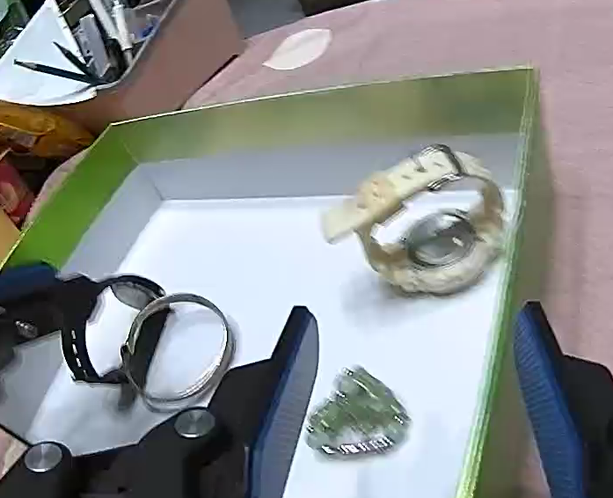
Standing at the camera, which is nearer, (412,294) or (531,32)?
(412,294)

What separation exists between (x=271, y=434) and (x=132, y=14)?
0.506 m

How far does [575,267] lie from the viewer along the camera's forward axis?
0.714 ft

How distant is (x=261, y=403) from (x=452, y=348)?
0.467 feet

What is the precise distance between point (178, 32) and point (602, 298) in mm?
433

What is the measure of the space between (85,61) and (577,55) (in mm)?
442

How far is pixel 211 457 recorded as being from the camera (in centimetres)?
8.2

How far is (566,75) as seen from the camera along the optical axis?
0.308 meters

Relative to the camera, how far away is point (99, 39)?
18.68 inches

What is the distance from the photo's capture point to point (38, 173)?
1.722ft

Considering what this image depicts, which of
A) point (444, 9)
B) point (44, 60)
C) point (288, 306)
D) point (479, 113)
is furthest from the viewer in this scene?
point (44, 60)

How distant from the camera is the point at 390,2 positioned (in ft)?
1.503

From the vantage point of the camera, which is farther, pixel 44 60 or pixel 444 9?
pixel 44 60

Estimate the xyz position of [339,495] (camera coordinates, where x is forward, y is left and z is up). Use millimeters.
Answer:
(196, -9, -96)

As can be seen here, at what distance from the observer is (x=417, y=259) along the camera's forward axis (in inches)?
9.27

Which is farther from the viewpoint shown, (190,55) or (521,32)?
(190,55)

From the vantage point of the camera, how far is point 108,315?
33.2cm

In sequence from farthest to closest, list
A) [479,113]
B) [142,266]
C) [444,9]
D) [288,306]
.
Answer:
[444,9] → [142,266] → [288,306] → [479,113]

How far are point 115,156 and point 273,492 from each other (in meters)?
0.311

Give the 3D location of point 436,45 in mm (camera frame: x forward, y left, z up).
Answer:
(395, -99, 160)

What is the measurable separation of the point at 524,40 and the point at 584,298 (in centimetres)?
23.6

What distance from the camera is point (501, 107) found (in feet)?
0.739

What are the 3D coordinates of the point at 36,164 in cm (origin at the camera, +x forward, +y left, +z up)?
(51.0, 28.5, 7.6)
